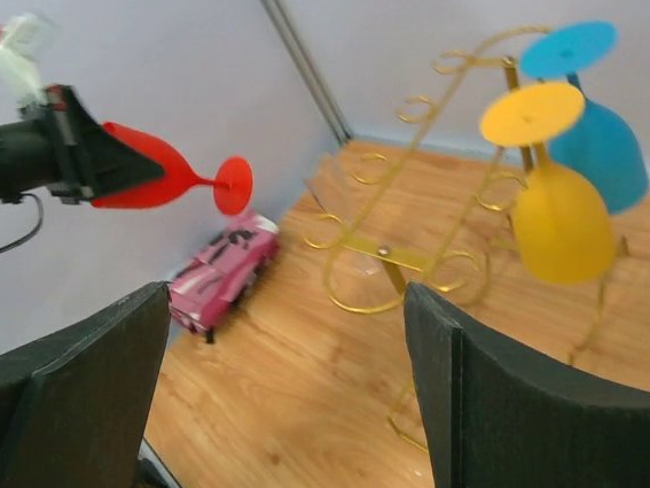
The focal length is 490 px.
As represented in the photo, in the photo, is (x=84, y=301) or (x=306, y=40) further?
(x=306, y=40)

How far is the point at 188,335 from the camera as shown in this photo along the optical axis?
904 millimetres

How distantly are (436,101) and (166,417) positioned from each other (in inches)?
27.79

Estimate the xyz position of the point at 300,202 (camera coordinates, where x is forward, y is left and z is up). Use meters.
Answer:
(1.017, 0.051, 0.086)

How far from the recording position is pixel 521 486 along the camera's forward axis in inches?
2.84

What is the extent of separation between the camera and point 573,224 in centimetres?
41.7

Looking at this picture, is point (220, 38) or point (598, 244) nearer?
point (598, 244)

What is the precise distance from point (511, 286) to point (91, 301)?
2.265 feet

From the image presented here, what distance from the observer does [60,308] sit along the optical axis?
2.665ft

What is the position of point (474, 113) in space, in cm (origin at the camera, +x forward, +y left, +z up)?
(83.4, -25.0, 22.1)

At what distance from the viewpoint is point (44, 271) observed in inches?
30.68

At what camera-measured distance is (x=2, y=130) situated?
378mm

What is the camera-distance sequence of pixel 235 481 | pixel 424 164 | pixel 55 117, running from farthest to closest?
pixel 424 164, pixel 235 481, pixel 55 117

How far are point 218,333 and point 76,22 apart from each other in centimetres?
54.9

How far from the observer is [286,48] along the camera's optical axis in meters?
0.977

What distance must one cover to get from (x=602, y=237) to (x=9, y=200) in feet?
1.627

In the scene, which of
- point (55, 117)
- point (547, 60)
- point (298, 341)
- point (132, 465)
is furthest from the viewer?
point (298, 341)

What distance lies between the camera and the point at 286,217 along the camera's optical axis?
3.303 ft

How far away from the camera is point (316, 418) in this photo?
0.681m

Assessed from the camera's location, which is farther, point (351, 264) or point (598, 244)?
point (351, 264)

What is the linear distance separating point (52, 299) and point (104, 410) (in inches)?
31.97

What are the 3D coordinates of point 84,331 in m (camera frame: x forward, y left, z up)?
(0.100, 0.050, -0.018)

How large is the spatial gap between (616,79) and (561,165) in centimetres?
31.7
